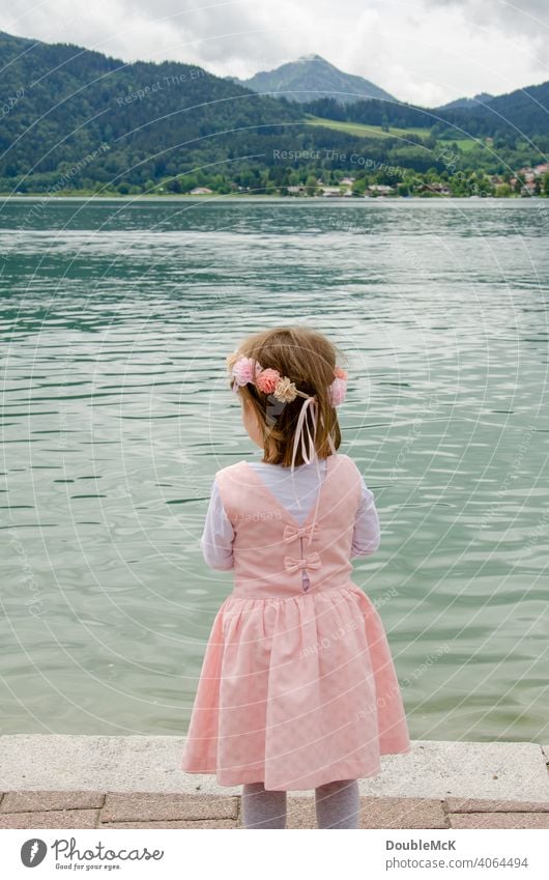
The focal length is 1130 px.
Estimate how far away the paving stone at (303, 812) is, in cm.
353.5
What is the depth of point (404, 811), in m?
3.539
